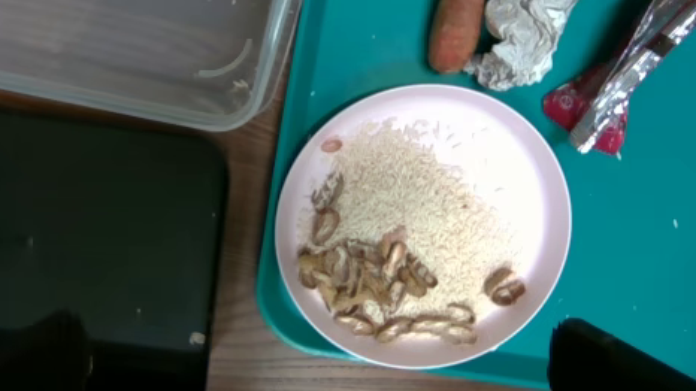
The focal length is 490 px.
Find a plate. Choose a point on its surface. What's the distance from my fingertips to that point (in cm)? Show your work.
Where the fingertips would meet: at (316, 337), depth: about 9.5 cm
Plate: at (484, 141), depth: about 30.7 cm
Forward = object depth - fingertip depth = 30.7 - 9.5 = 21.2 cm
Right of the fingertips: about 10.4 cm
Down from the fingertips: about -4.9 cm
Total distance = sqrt(forward^2 + right^2 + down^2) = sqrt(21.2^2 + 10.4^2 + (-4.9)^2) = 24.1 cm
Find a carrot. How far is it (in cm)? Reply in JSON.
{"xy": [457, 21], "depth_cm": 27.4}
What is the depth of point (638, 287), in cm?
33.6
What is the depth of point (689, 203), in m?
0.327
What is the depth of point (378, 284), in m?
0.315
